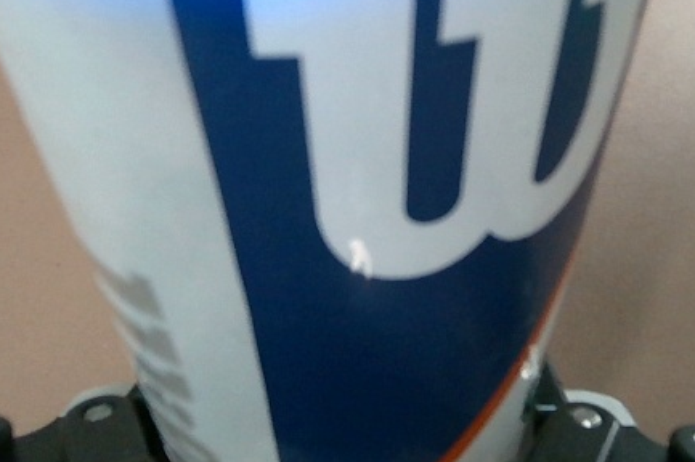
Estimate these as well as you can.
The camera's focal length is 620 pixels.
How far is the can displaced vertically from the end effector's aim, in the end effector frame (centimetres)?
Answer:
Up: 8.2 cm
